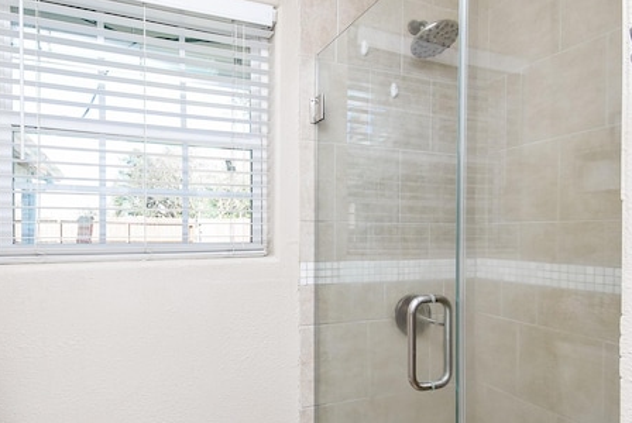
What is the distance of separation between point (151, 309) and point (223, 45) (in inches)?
37.5

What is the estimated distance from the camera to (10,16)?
4.06 ft

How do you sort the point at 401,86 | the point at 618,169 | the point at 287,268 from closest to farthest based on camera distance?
the point at 618,169, the point at 401,86, the point at 287,268

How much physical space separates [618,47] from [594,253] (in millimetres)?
407

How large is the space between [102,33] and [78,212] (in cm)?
58

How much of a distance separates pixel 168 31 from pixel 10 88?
1.72 feet

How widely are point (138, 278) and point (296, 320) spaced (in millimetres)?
586

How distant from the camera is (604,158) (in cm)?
96

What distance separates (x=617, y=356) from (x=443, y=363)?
38 cm

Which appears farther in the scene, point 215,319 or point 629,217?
point 215,319

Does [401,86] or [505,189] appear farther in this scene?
[401,86]

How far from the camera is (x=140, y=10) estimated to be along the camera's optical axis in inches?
55.1

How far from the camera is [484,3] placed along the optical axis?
1134mm

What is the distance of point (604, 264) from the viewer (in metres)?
0.92

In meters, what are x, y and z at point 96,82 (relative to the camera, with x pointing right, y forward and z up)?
(-0.71, 1.34, 0.41)

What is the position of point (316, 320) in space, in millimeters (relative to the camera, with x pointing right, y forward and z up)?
(-2, 1580, -413)

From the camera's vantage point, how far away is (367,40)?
4.75 ft

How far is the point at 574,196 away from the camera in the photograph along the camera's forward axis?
100 centimetres

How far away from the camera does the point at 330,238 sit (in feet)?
5.07

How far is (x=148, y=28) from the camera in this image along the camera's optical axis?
1418mm

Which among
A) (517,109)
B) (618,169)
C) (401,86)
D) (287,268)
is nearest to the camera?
(618,169)

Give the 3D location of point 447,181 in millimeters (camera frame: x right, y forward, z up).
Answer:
(344, 1181, 76)

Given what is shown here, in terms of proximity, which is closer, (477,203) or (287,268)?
(477,203)
